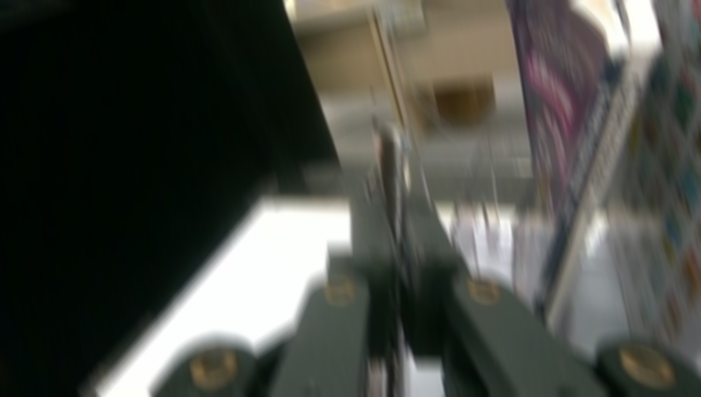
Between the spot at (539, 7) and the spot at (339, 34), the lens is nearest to the spot at (539, 7).
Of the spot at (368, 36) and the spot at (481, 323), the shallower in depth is the spot at (481, 323).
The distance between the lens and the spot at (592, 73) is 15.9 cm.
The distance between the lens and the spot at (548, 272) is 21.3 cm.
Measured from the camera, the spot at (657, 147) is 24.4 cm away.
